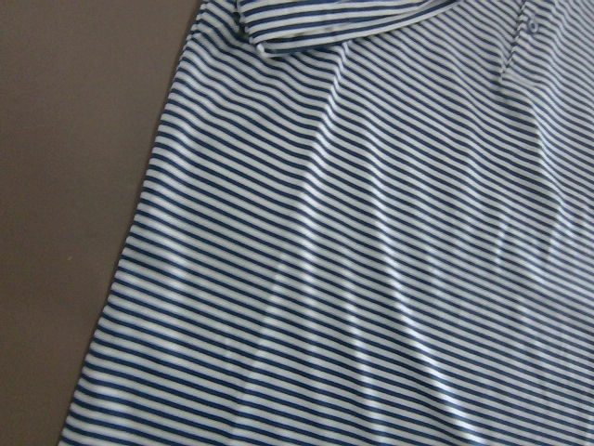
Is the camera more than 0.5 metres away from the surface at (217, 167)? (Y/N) N
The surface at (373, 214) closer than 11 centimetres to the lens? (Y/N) N
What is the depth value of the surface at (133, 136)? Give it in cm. 22.5 centimetres
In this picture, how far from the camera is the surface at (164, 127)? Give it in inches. 9.0 inches
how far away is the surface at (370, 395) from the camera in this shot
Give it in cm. 26.0 centimetres
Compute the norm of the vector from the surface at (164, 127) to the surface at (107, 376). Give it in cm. 12.9 centimetres
